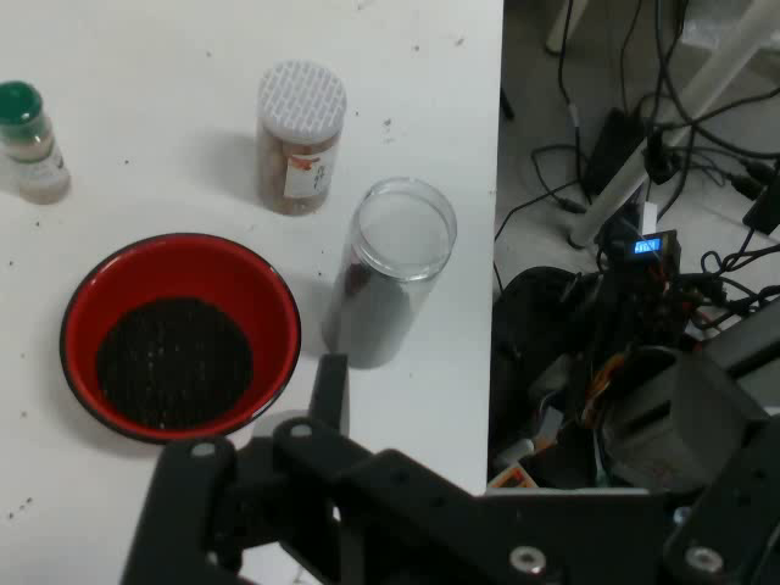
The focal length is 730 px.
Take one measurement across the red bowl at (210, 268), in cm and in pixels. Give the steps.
True size ≈ 15.6 cm
Opposite edges: (61, 352), (299, 319)
Size in pixels = √((299 − 61)² + (352 − 319)²) = 240 px
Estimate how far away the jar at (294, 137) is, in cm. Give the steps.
True size ≈ 6.0 cm
Opposite edges: (257, 136), (337, 139)
Size in pixels = √((337 − 257)² + (139 − 136)²) = 80 px
Depth = focal length × true size ÷ size in pixels = 730 × 6.0 ÷ 80 = 54.8 cm
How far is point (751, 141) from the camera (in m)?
1.542
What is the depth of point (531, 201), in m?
1.367
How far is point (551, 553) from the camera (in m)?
0.094
